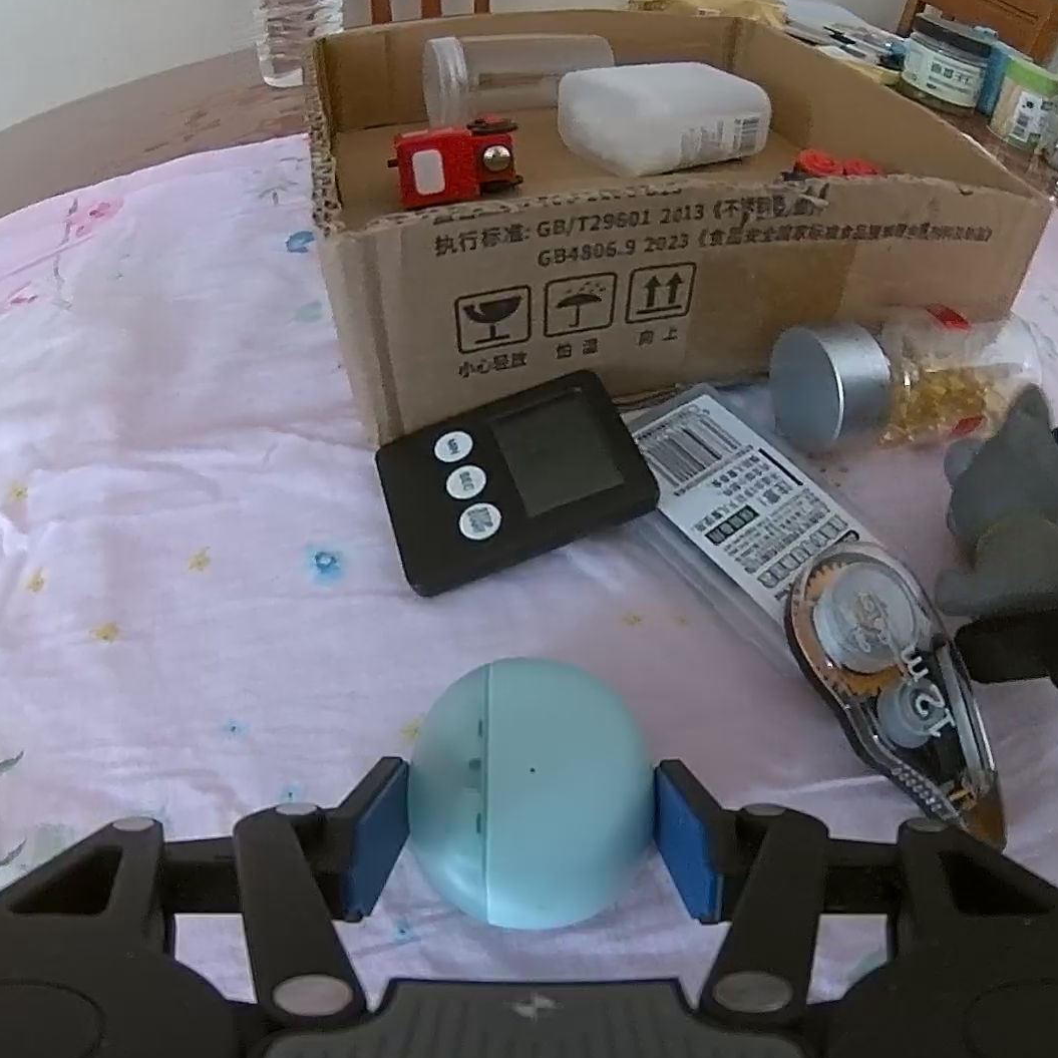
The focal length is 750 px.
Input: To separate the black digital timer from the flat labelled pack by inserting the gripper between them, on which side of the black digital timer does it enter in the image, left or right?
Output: right
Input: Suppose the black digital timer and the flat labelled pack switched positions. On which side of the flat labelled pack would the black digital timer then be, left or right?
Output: right
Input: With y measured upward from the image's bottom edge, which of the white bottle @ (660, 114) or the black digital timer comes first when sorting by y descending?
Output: the white bottle
